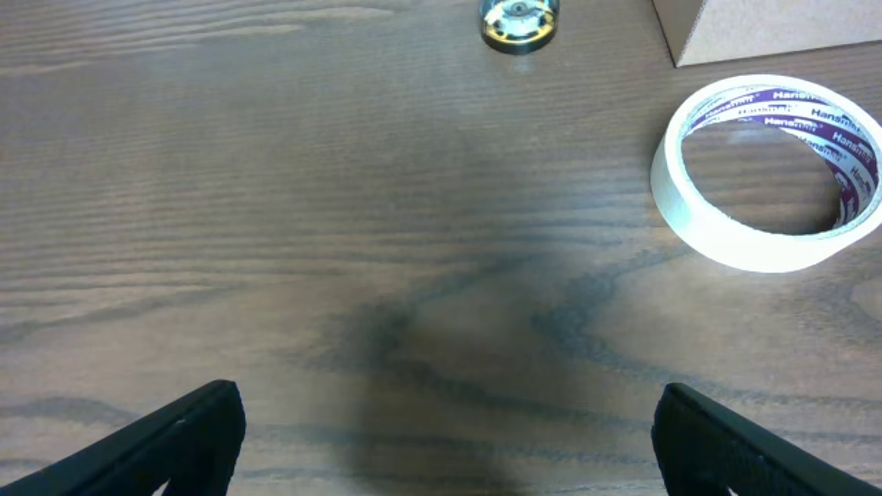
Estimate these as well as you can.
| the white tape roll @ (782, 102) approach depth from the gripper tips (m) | 0.147 |
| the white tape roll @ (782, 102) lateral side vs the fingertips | right |
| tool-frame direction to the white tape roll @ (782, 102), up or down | up |
